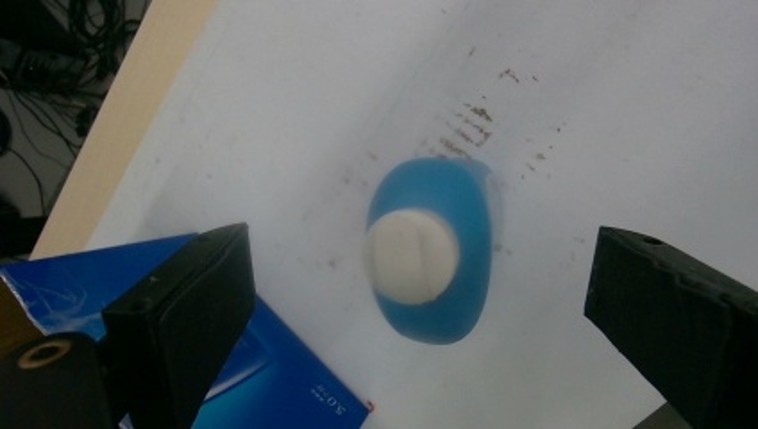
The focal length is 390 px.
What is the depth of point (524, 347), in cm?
30.7
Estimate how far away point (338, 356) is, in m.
0.359
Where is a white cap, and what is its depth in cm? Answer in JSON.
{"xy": [412, 256], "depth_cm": 12.3}
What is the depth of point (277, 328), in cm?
36.1
